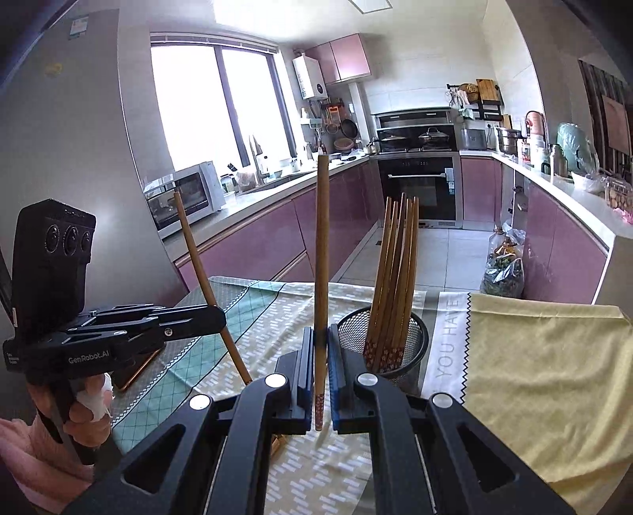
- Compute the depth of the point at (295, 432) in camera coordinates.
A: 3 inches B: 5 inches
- A: 3 inches
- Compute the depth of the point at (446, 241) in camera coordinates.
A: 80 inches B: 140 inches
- A: 80 inches
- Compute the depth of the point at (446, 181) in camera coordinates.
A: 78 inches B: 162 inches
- A: 78 inches
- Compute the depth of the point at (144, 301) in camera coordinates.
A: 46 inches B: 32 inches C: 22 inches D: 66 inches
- C: 22 inches
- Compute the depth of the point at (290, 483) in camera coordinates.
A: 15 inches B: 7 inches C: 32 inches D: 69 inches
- B: 7 inches
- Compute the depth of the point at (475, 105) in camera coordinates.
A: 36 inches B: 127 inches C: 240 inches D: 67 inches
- D: 67 inches
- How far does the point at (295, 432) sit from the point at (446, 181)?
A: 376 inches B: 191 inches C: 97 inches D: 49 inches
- C: 97 inches
